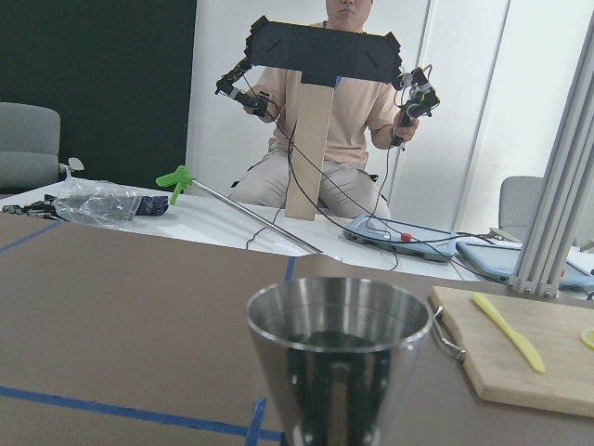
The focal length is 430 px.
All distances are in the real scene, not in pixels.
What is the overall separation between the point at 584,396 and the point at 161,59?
7.998 ft

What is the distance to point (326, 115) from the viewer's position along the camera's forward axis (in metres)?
1.255

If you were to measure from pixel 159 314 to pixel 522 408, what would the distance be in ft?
1.287

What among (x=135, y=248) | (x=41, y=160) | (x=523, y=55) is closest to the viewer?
(x=135, y=248)

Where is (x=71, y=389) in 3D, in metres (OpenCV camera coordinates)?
(-0.191, 0.138, 0.362)

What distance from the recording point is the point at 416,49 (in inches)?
94.92

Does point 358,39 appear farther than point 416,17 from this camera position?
No

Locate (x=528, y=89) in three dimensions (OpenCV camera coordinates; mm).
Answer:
(1312, -770, 2445)

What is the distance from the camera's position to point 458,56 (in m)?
2.407

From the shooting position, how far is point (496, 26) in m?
2.355

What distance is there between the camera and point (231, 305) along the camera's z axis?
0.540 meters

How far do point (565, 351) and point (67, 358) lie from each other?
0.538 meters

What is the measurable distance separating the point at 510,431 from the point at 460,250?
838 millimetres

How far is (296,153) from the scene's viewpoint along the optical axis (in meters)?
1.284

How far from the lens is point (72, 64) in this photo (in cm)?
236.4

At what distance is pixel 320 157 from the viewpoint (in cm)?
128.9

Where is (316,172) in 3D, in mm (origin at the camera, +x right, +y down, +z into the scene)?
(55, -159, 1290)

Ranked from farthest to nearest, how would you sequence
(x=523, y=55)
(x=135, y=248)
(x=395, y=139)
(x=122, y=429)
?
1. (x=523, y=55)
2. (x=395, y=139)
3. (x=135, y=248)
4. (x=122, y=429)

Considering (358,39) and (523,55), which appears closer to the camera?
(358,39)

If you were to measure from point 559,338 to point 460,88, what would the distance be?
221.6 centimetres

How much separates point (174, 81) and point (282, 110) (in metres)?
0.950

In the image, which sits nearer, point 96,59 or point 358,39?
point 358,39

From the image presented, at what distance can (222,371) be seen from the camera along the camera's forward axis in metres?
0.413
